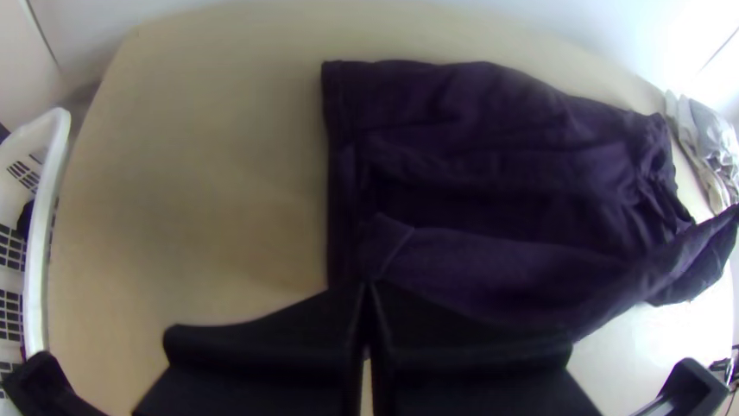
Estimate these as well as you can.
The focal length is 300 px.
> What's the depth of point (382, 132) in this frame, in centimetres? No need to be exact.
22
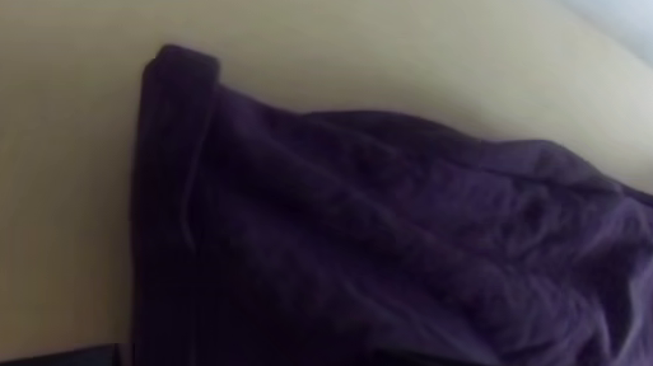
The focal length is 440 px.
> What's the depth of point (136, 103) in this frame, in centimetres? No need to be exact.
15
